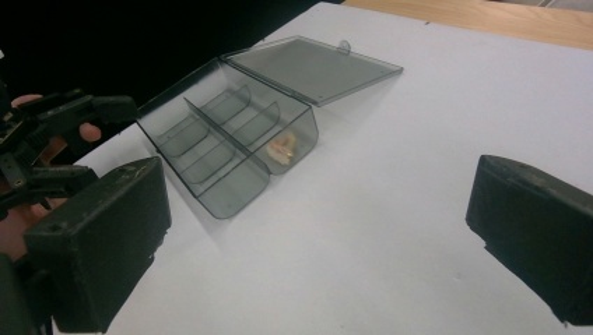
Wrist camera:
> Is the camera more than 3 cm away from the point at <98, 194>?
Yes.
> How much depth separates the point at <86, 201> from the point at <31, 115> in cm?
20.3
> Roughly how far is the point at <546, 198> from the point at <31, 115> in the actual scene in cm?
35.8
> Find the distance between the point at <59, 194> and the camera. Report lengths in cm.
21.8
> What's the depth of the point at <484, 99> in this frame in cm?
26.9
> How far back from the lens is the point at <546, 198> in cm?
6.6
